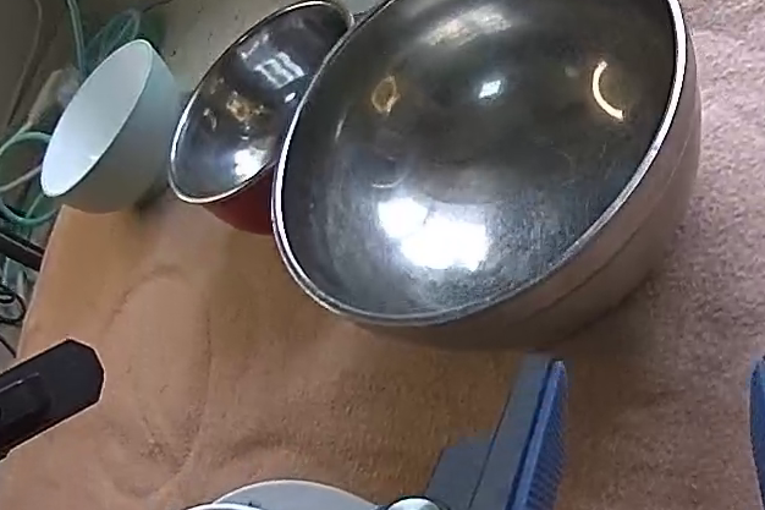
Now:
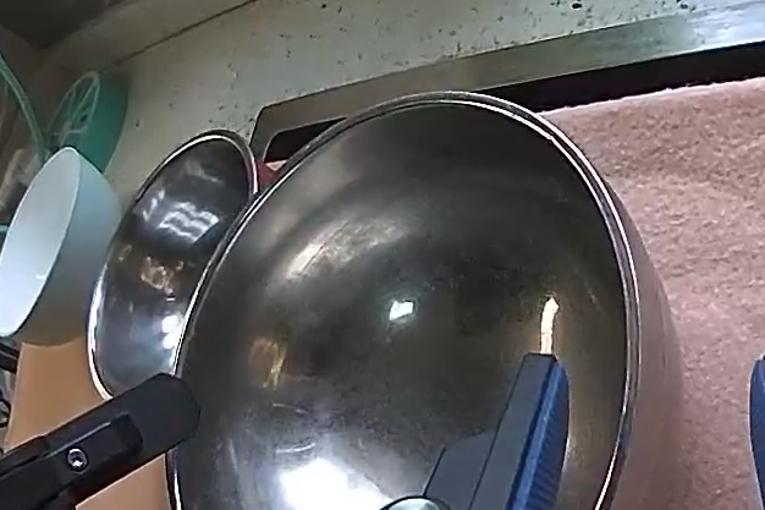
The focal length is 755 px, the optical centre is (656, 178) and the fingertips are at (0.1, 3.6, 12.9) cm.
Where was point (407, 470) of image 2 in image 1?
[476, 209]
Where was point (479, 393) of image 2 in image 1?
[542, 150]
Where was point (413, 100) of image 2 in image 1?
out of view
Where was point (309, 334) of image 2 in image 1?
[410, 103]
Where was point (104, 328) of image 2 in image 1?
[182, 156]
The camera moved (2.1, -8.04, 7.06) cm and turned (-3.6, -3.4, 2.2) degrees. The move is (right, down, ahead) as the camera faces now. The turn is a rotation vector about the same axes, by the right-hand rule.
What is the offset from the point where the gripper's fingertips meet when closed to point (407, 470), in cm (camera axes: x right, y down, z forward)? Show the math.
Match in image 1: (476, 209)
Lens distortion: too large to triangulate
Depth ≈ 18.3 cm
Right of the camera ≈ -6.6 cm
Down from the camera ≈ 7.8 cm
From the fingertips = (right, down, depth) - fingertips = (-6.6, 7.8, 18.3) - (0.1, 3.6, 12.9) = (-6.7, 4.2, 5.4) cm
Would closing now pinch that exact spot? no
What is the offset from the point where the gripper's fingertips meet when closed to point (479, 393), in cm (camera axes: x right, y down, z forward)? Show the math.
Match in image 1: (542, 150)
Lens distortion: small
Without the rotation = (542, 150) rotated by (3.6, 3.4, -2.2) degrees = (585, 106)
Shift in y = 106 - 393 = -287 px
Pixels from centre = 106 - 178 = -72 px
Depth = (focal length · move down - pixels from centre · move ahead) / shift = (755 · (-8.04) - (-72) · 7.06) / (-287) = (-6070.2 - (-508.32)) / (-287) = -5561.88 / (-287) = 19.4 cm
Right of the camera ≈ -4.8 cm
Down from the camera ≈ 5.8 cm
From the fingertips = (right, down, depth) - fingertips = (-4.8, 5.8, 19.4) - (0.1, 3.6, 12.9) = (-4.9, 2.2, 6.5) cm
Would closing now pinch that exact spot? no
